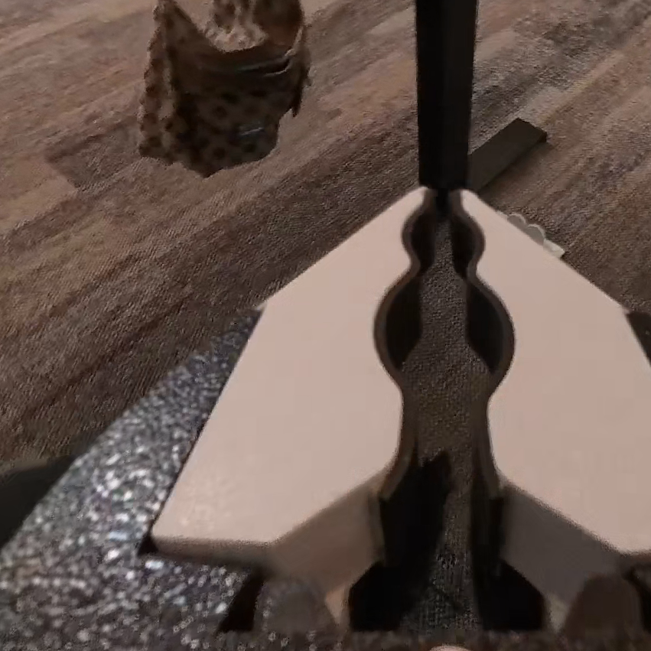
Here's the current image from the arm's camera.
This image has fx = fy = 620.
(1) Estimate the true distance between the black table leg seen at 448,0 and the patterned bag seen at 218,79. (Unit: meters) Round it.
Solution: 0.31 meters
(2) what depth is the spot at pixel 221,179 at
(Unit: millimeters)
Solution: 1245 millimeters
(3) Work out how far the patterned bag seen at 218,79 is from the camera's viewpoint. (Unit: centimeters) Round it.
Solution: 71 centimeters
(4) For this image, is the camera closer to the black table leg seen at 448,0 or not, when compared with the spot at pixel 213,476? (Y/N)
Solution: N
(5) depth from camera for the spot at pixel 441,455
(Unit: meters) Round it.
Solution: 0.89 meters
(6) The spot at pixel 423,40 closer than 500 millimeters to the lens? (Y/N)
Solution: N
